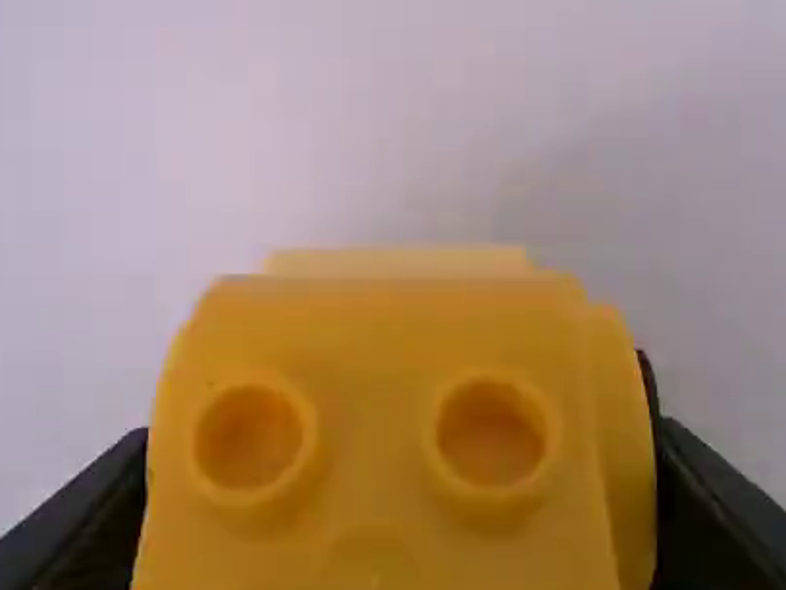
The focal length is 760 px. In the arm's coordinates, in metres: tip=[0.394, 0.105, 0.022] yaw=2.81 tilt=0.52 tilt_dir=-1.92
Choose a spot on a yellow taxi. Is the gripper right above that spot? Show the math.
Yellow taxi: at (365, 577)
Going straight down, the gripper lands at: (410, 467)
Gap right in the picture ~ -0.005 m
Gap up in the picture ~ 0.002 m
Picture right, in the arm's axes = (cos(yaw), sin(yaw)) = (cos(2.81), sin(2.81)) = (-0.946, 0.326)
Picture up, in the arm's axes = (-sin(yaw), cos(yaw)) = (-0.326, -0.946)
Move = gap right * picture right + gap up * picture up = -0.005 * (-0.946, 0.326) + 0.002 * (-0.326, -0.946) = (0.004, -0.004) m
Goal = tip + move = (0.394, 0.105) + (0.004, -0.004) = (0.398, 0.101) m
Length of the move = sqrt(0.004**2 + (-0.004)**2) = 0.006 m
Lined up (within 0.02 m)? 0.006 < 0.02, so yes
